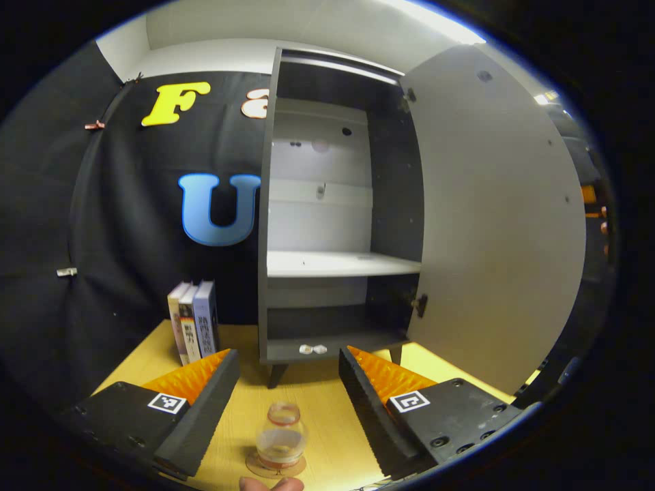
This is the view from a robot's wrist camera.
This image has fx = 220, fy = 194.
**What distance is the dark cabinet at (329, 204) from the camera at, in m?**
0.663 meters

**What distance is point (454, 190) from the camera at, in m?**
0.374 meters

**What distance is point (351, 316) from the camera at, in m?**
0.600 meters

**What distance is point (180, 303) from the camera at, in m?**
0.361 meters

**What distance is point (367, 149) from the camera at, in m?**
0.706 meters

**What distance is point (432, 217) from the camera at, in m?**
0.439 meters

